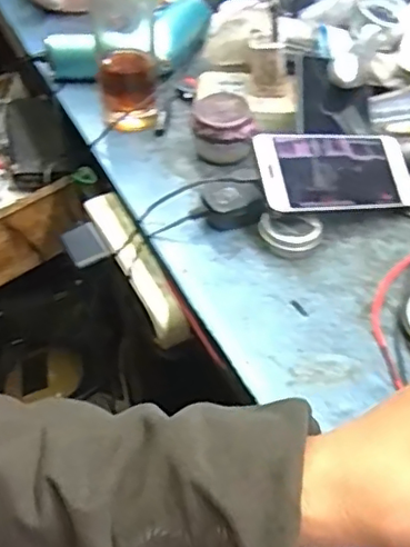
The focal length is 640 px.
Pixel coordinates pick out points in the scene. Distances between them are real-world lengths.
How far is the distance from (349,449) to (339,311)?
195mm

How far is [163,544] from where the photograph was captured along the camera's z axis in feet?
1.072

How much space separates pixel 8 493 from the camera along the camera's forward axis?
1.117ft

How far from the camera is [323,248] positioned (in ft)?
1.833

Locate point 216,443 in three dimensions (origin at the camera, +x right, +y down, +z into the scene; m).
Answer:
(0.006, 0.085, 0.330)

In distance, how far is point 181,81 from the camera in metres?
0.741

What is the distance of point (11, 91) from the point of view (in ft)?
3.187

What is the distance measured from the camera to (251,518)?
30.6 cm

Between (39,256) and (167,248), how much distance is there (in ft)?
1.044

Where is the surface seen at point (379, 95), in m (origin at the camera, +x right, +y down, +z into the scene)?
(0.188, -0.192, 0.674)

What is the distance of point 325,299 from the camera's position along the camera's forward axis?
0.517m

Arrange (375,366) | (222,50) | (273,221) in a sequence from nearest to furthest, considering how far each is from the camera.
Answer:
(375,366) < (273,221) < (222,50)

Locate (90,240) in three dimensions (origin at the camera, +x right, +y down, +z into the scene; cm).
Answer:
(-10.8, -3.2, 61.2)

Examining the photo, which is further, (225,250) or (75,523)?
(225,250)

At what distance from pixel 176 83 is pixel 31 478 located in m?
0.511

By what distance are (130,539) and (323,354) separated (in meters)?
0.207

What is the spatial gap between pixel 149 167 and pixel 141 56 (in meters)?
0.119

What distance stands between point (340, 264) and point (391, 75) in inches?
10.99

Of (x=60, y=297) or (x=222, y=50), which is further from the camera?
(x=60, y=297)

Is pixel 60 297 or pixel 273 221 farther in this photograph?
pixel 60 297

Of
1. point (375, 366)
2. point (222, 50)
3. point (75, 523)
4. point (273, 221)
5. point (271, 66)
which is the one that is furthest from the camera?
point (222, 50)

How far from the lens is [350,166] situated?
580 mm

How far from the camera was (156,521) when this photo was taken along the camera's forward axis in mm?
330
